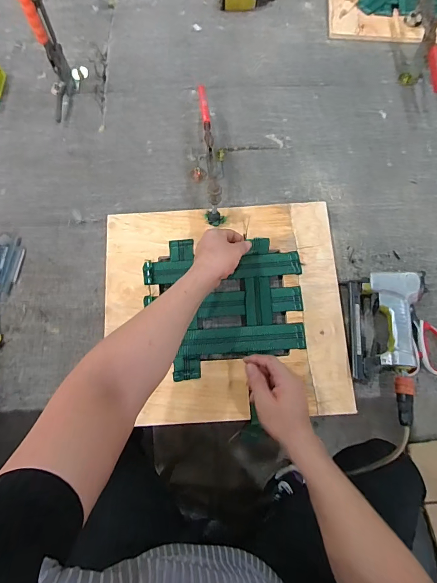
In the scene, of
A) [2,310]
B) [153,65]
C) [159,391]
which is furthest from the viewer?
[153,65]

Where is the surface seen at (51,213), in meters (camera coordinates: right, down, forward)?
(-0.349, -0.163, 0.709)

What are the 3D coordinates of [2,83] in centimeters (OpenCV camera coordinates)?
(-52.0, -50.1, 81.8)

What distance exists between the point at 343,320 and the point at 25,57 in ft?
3.268

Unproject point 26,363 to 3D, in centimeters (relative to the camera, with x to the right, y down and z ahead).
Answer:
(-34.6, 13.0, 61.0)

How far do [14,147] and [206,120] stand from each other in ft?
1.464

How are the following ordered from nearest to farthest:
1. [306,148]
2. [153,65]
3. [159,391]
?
[159,391]
[306,148]
[153,65]

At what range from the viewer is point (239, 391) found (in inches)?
22.46

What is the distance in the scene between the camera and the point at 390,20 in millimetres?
852

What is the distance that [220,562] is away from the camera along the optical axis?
0.435 metres

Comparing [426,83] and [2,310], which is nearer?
[2,310]

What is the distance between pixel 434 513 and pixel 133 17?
5.185ft

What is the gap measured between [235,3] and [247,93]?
292 mm

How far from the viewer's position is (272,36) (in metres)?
0.871

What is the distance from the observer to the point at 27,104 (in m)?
0.803

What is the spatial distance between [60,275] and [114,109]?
0.426 metres

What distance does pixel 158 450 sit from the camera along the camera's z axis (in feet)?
3.333

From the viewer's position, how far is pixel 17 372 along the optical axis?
60.7 centimetres

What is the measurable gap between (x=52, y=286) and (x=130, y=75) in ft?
1.834

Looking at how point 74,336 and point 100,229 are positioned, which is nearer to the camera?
point 74,336

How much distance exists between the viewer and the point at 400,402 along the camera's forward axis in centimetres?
54.6

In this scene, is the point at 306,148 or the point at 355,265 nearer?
the point at 355,265

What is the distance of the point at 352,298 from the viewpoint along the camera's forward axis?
61.0 centimetres
